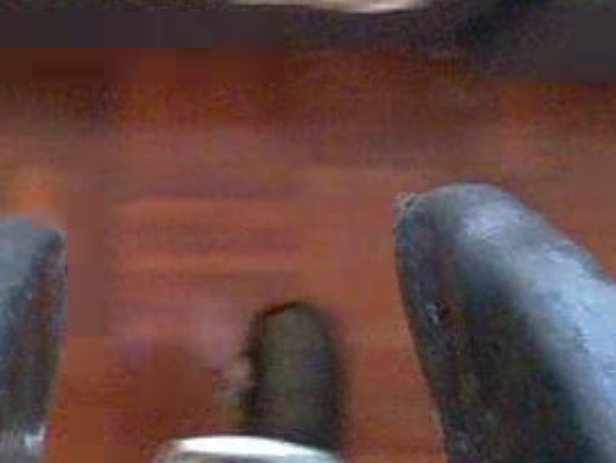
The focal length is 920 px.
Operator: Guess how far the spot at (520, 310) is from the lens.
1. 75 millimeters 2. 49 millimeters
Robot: 1
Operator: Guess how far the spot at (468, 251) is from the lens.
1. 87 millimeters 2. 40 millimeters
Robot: 1
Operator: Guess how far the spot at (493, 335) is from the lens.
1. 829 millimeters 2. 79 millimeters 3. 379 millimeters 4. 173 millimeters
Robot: 2
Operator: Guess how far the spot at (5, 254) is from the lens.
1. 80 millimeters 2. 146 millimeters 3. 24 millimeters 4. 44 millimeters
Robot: 1
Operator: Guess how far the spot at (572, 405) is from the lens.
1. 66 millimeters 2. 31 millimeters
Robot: 1
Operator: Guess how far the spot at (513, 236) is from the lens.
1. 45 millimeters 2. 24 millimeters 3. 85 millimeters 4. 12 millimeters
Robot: 3
